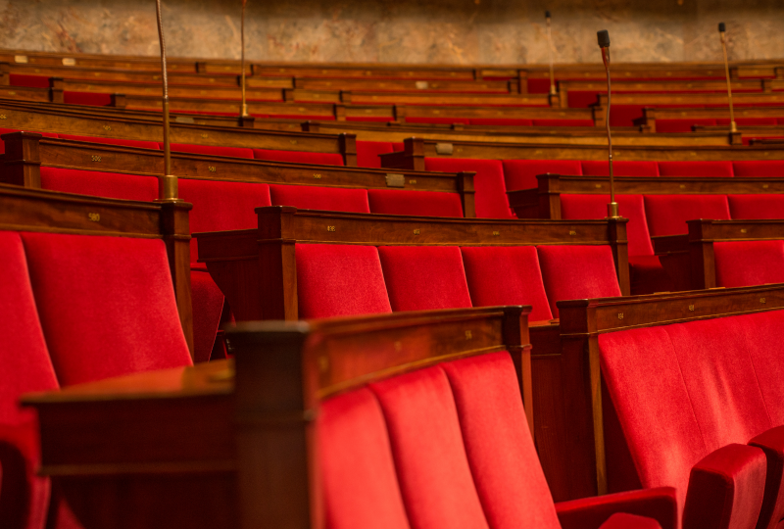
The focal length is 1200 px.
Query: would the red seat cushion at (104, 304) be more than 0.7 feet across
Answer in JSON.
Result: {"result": true}
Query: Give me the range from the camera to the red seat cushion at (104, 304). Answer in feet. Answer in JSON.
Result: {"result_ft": 12.0}
